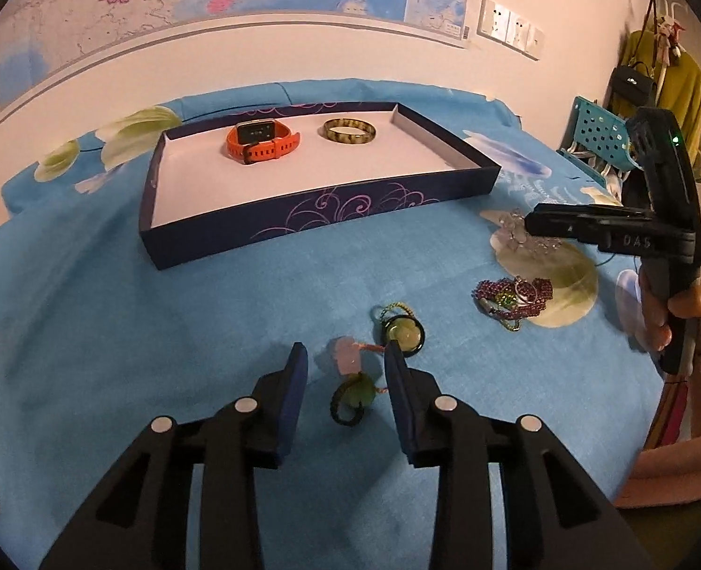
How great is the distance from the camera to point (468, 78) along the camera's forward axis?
1.421 feet

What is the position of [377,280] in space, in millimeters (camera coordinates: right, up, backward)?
(15, 3, -166)

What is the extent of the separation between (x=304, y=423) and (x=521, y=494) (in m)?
0.09

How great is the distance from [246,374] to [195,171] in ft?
0.66

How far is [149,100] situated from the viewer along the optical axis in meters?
0.25

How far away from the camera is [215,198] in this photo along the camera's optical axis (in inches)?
7.87

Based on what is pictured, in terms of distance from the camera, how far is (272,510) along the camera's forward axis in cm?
8.5

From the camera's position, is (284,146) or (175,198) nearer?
(175,198)

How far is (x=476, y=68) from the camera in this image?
0.42 metres

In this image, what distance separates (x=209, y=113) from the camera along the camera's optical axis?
291mm

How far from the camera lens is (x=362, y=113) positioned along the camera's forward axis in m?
0.32

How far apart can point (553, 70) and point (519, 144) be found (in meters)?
0.44

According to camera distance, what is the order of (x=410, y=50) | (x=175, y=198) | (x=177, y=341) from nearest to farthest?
(x=177, y=341)
(x=175, y=198)
(x=410, y=50)

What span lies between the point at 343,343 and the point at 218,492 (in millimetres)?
98

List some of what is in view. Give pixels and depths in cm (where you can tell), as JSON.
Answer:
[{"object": "orange watch", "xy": [262, 141]}, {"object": "round pendant", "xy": [404, 334], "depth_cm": 13.8}, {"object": "brown-gold bangle", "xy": [350, 131]}, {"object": "purple bead bracelet", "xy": [515, 296]}, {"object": "dark blue tray", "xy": [296, 217], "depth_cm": 17.6}, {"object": "teal basket", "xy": [597, 132]}]

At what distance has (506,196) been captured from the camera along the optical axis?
257 millimetres

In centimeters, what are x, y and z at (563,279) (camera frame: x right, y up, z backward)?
(17.2, 0.3, -18.7)

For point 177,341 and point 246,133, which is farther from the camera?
point 246,133
